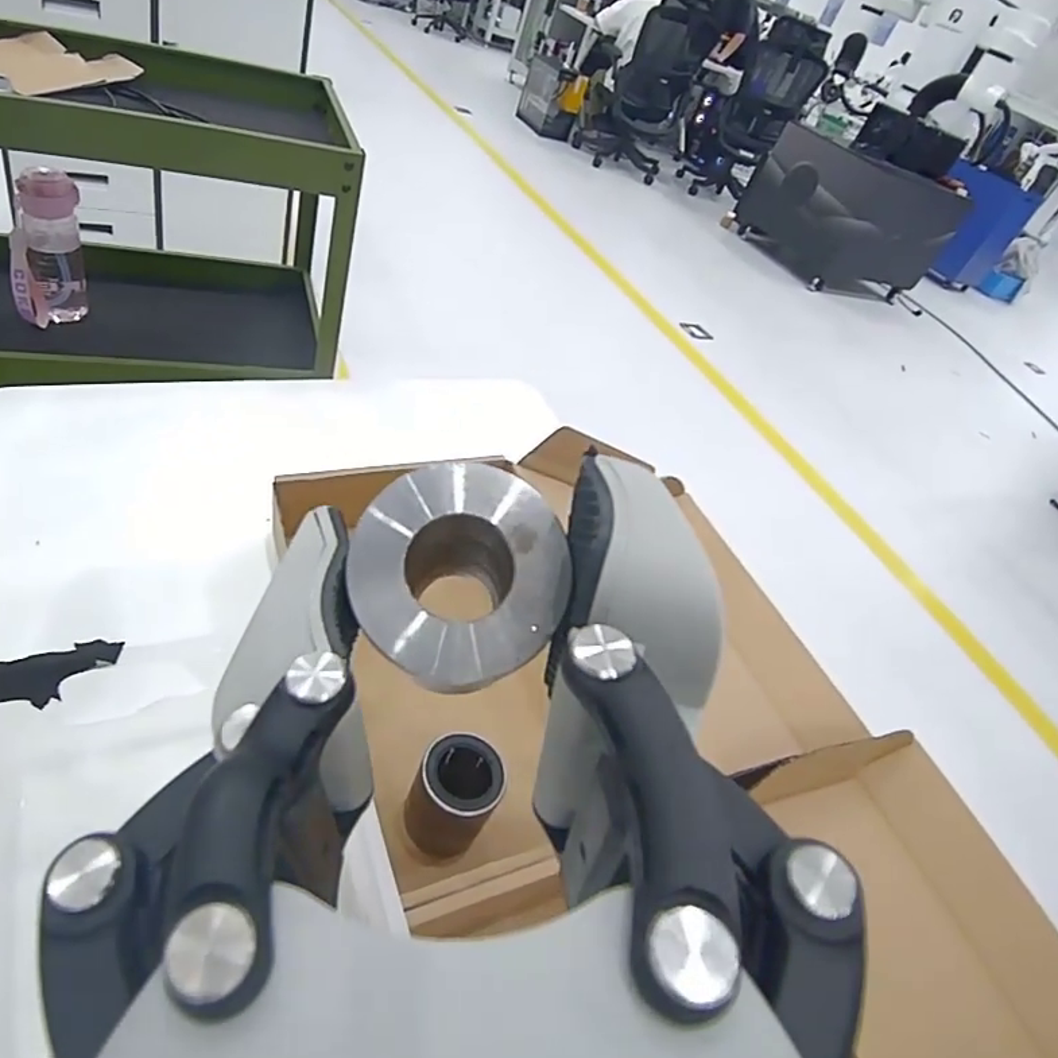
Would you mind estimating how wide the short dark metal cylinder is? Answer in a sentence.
It measures about 4.7 centimetres.
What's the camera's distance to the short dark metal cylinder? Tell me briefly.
Roughly 38.6 centimetres from the viewpoint.
